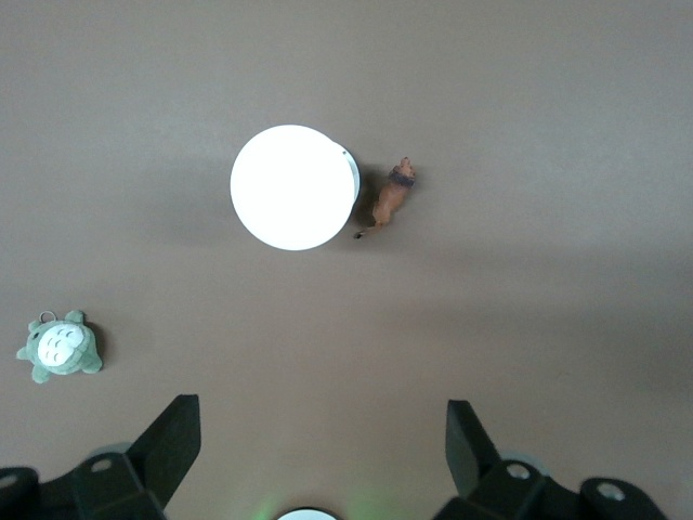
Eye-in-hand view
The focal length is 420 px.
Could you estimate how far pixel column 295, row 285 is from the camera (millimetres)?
It's about 636 mm away.
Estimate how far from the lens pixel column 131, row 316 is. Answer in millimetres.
It's about 643 mm away.
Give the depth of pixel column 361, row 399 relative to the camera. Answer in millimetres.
Roughly 669 mm.
